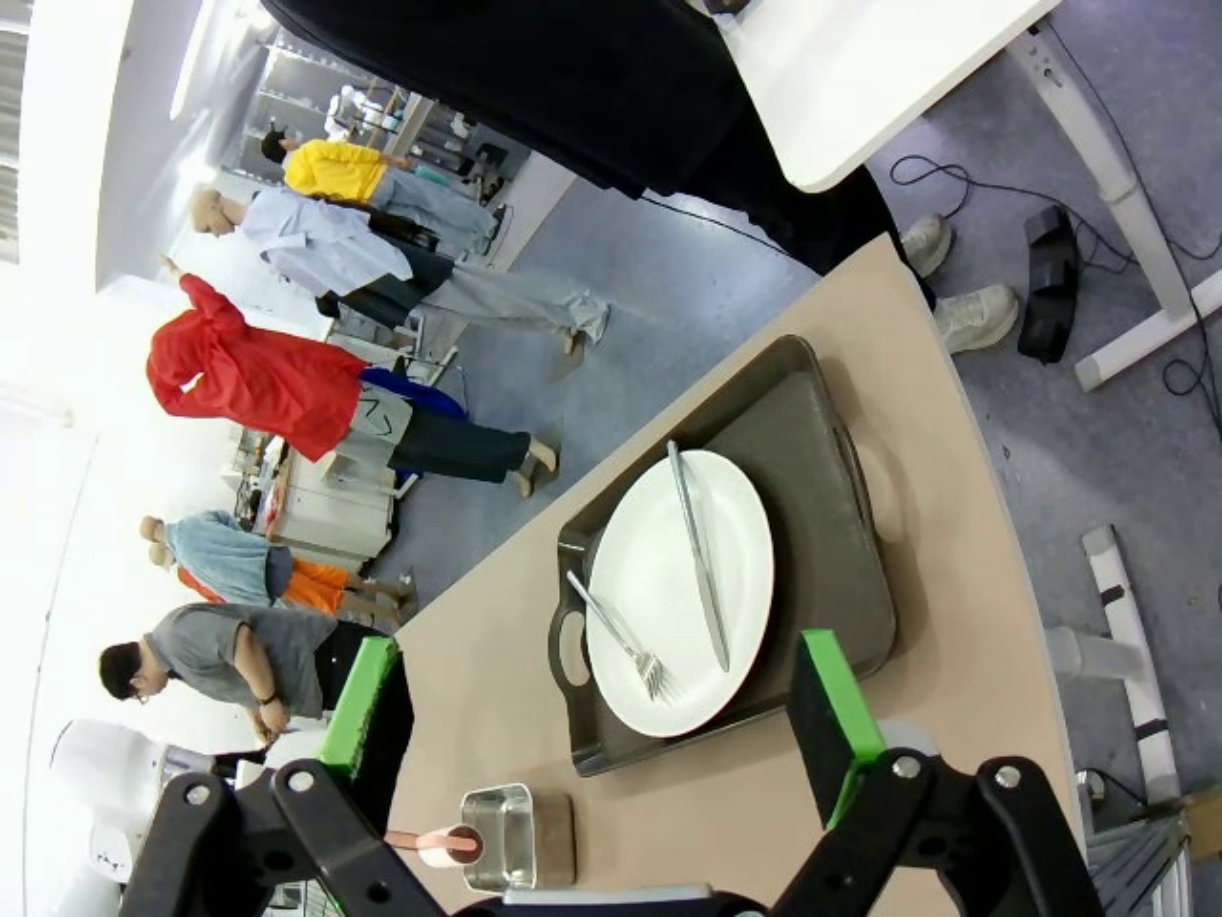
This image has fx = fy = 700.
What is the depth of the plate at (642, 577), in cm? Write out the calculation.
Real span ~ 25.4 cm
Opposite edges: (666, 735), (694, 452)
Apparent span = sqrt((694 - 666)**2 + (735 - 452)**2) = 284 px
Distance = focal length * real span / apparent span = 700 * 25.4 / 284 = 62.6 cm
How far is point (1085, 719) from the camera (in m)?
0.957
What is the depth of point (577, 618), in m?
0.772
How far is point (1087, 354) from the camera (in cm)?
112.2
